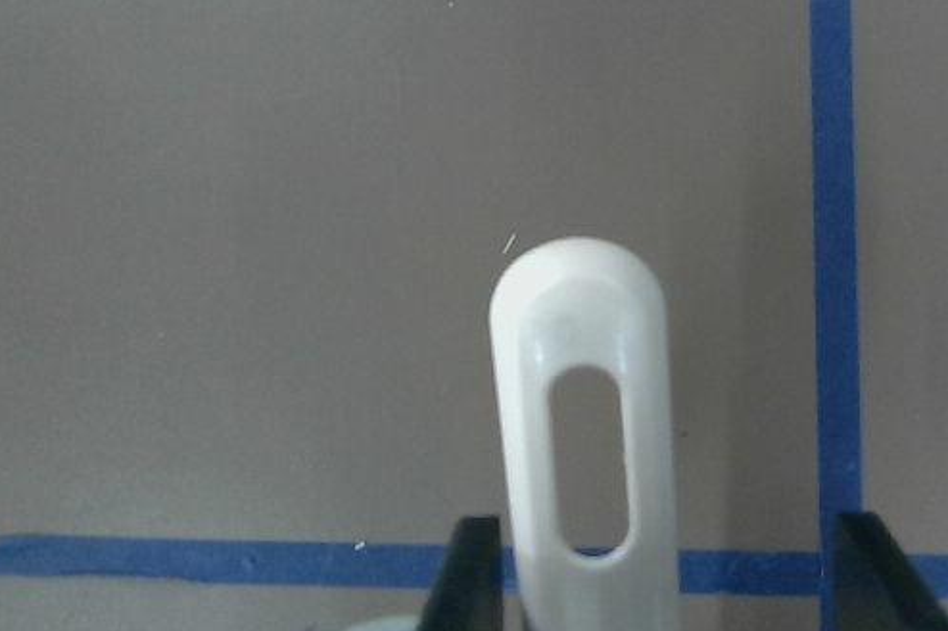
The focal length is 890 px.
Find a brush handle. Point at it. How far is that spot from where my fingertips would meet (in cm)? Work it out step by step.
Where the fingertips would meet: at (667, 561), depth ≈ 16.0 cm
Brush handle: at (582, 451), depth ≈ 20.3 cm
Ahead = object depth − fingertip depth = 20.3 − 16.0 = 4.3 cm
Right of the fingertips ≈ -1.6 cm
Down from the fingertips ≈ -1.0 cm
Distance = √(ahead² + right² + down²) = √(4.3² + (-1.6)² + (-1.0)²) = 4.7 cm
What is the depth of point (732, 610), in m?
0.20
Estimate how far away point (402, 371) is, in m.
0.21
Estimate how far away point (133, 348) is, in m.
0.21
